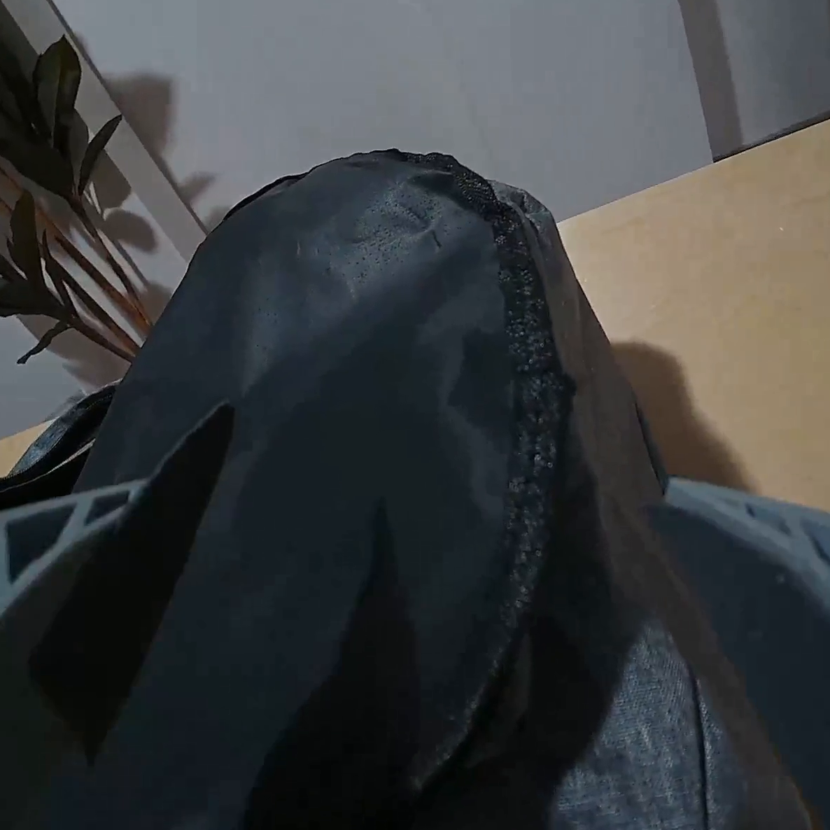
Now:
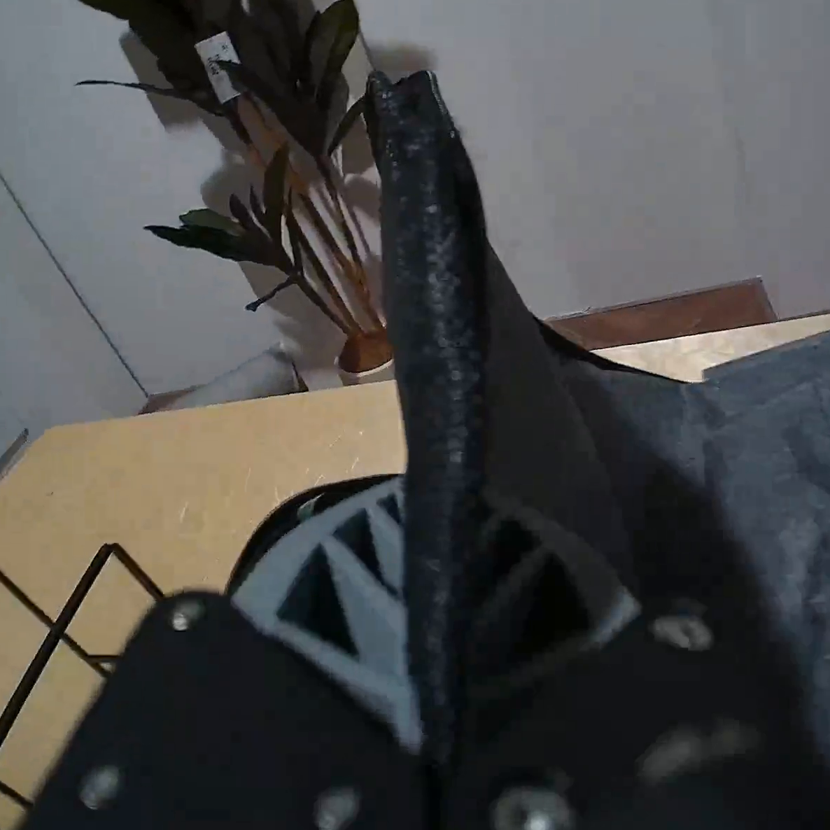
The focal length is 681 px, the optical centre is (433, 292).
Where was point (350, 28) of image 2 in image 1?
[72, 66]
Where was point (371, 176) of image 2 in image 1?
[132, 206]
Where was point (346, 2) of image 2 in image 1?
[64, 42]
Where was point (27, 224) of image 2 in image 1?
out of view
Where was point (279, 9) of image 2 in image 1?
out of view
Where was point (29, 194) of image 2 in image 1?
out of view
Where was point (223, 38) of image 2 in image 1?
out of view
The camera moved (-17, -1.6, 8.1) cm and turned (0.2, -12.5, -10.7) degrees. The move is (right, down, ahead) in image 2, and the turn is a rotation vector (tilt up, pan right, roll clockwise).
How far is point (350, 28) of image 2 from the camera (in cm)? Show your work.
In image 1: (72, 66)
Lens distortion: too large to triangulate
Depth ~ 135.2 cm
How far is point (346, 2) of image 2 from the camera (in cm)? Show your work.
In image 1: (64, 42)
Lens distortion: too large to triangulate
Depth ~ 130.1 cm
